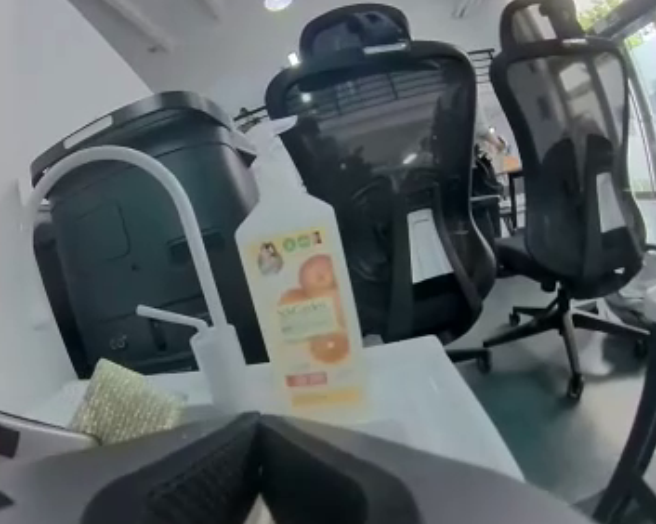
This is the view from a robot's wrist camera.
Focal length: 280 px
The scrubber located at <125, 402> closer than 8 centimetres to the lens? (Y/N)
N

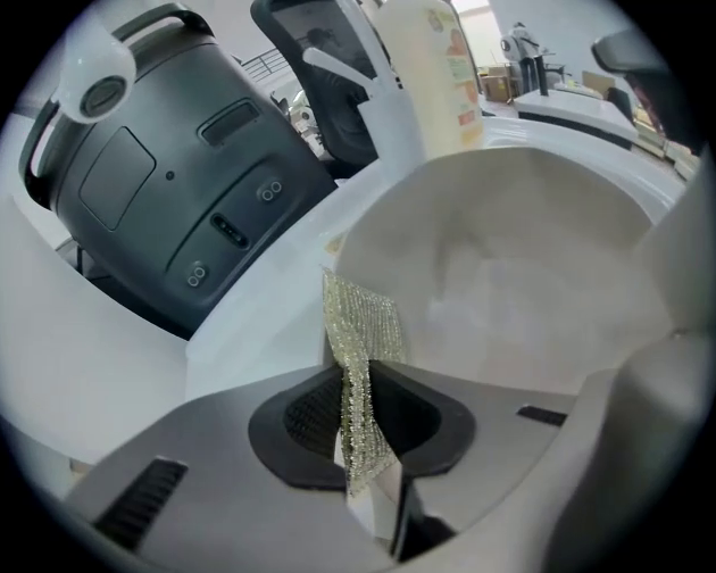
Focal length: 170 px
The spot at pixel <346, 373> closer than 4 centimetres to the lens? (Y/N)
N

